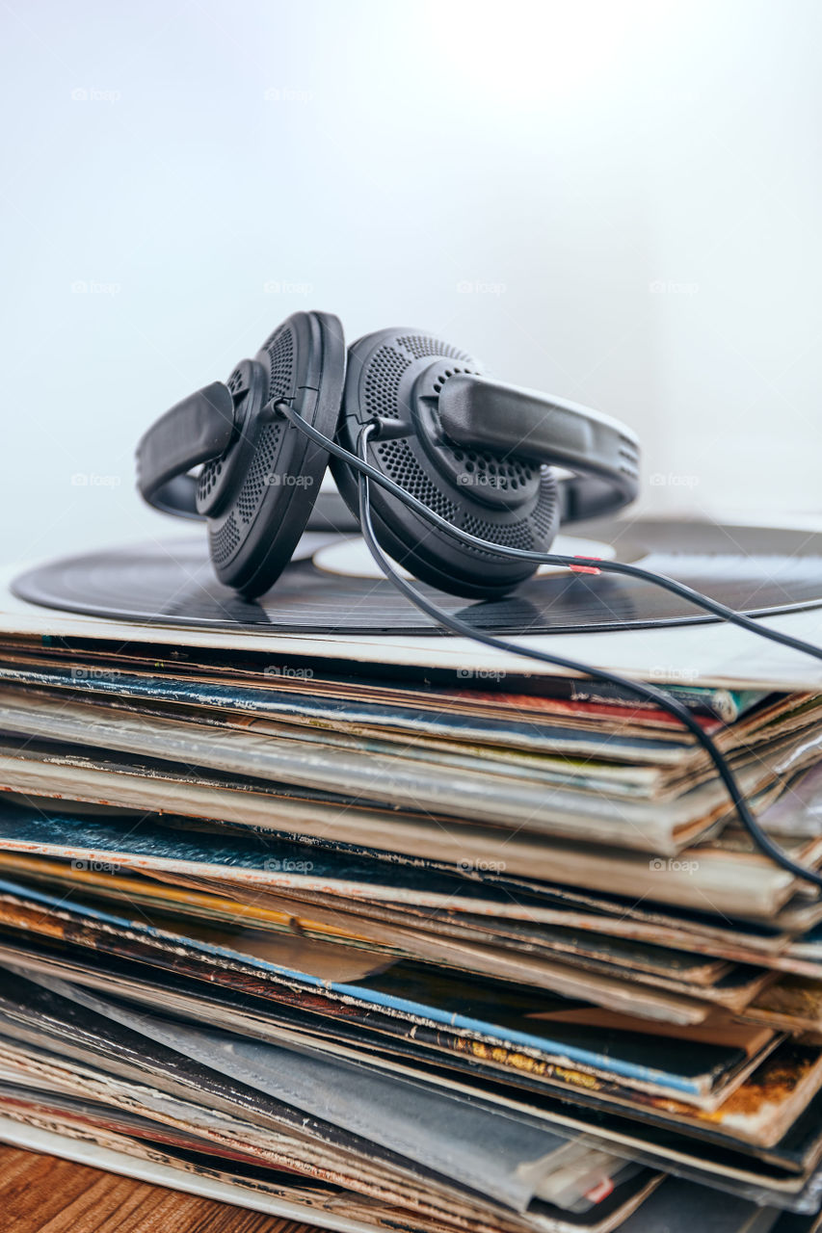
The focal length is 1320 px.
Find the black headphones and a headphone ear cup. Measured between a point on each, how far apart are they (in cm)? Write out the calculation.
Black headphones: at (408, 445), depth ≈ 42.9 cm
Headphone ear cup: at (274, 453), depth ≈ 42.5 cm
Difference across the image ≈ 4.3 cm
Depth difference = 42.9 - 42.5 = 0.4 cm
Distance = √(difference across the image² + depth difference²) = √(4.3² + 0.4²) = 4.3 cm
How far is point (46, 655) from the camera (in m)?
0.418
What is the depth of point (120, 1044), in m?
0.396
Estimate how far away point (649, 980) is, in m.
0.322
